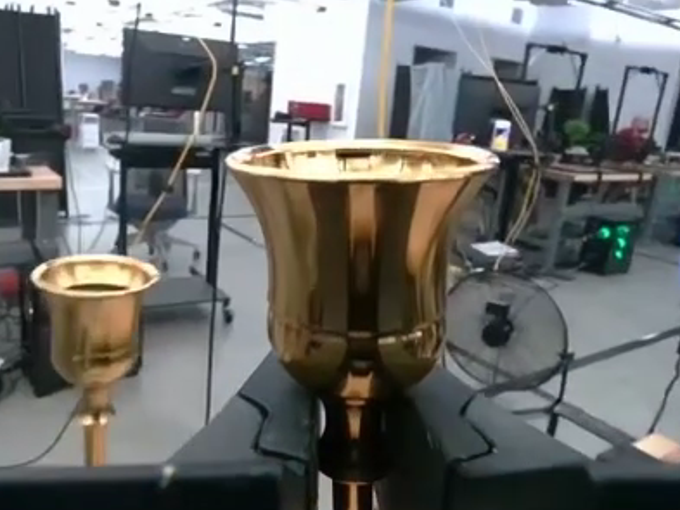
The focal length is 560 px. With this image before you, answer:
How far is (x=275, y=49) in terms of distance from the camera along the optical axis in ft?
18.831

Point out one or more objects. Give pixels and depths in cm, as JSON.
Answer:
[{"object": "gold candlestick", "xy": [359, 265], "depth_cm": 6.4}]

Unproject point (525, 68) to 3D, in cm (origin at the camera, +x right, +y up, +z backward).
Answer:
(165.0, 169.0, -520.2)

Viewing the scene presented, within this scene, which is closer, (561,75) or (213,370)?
(213,370)

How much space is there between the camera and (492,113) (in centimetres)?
436.6

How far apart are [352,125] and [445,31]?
1313mm

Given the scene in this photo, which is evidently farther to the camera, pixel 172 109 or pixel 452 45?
pixel 452 45

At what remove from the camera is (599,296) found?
4306 millimetres

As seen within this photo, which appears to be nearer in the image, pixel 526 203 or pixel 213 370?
pixel 213 370

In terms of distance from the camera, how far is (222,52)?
2664 millimetres

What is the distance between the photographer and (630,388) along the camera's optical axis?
2.920 meters

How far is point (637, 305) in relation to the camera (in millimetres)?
4214

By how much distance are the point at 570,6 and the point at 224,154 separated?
4.232m

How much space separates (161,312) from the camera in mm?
3063

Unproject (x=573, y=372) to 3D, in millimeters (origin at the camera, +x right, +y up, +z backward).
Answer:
(1189, -604, -3024)

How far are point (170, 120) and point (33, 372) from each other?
4.432 feet

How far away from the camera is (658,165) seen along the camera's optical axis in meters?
5.373

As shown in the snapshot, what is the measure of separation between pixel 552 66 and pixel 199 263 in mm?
3921
